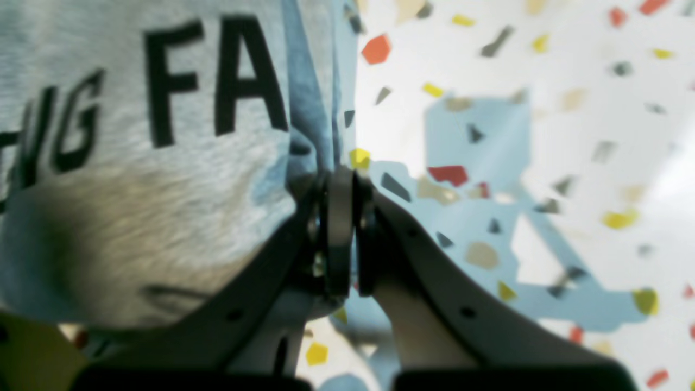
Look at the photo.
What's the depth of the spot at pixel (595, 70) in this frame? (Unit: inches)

5.0

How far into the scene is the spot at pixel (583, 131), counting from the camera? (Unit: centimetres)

12.8

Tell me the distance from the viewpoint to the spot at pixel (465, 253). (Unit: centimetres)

13.8

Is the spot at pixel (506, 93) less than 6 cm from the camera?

No.

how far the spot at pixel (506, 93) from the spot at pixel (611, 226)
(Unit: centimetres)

7.2

